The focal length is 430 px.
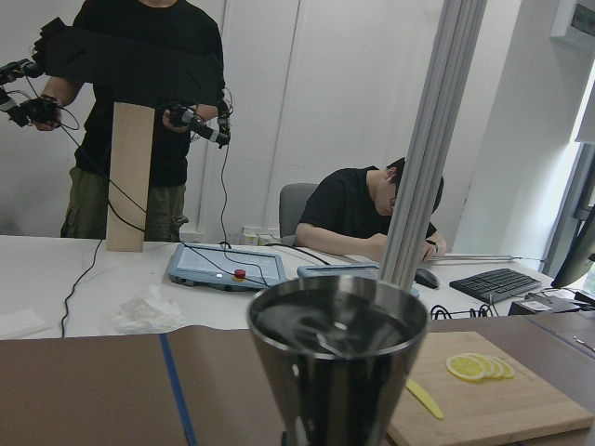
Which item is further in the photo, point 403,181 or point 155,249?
point 155,249

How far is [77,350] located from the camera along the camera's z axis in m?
0.57

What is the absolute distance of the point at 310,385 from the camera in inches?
5.29

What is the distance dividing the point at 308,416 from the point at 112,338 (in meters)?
0.55

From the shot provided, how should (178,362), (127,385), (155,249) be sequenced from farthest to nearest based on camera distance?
(155,249) > (178,362) > (127,385)

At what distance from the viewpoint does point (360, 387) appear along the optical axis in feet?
0.43

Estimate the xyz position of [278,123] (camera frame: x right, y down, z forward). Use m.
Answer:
(-0.120, -0.625, 2.638)

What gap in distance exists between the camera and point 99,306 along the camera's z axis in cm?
88.6

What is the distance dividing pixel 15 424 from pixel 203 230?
7.339 feet

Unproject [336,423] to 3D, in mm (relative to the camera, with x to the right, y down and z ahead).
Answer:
(12, 62, 135)

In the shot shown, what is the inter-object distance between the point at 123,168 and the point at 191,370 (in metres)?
0.72

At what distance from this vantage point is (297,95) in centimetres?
263.1

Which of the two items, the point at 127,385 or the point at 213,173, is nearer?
the point at 127,385

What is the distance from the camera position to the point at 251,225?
9.133 ft

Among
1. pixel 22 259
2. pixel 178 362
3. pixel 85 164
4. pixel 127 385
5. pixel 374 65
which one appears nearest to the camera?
pixel 127 385

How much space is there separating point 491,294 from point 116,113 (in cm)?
120.3

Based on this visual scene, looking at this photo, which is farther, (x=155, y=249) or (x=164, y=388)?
(x=155, y=249)

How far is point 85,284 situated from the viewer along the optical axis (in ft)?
3.16

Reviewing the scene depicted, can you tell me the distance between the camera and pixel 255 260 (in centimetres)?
122.4

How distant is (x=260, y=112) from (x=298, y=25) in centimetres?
54.0

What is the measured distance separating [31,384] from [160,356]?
0.15 meters

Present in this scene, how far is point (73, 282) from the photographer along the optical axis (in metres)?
0.96

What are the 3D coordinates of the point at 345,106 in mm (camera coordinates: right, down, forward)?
(306, -773, 2802)
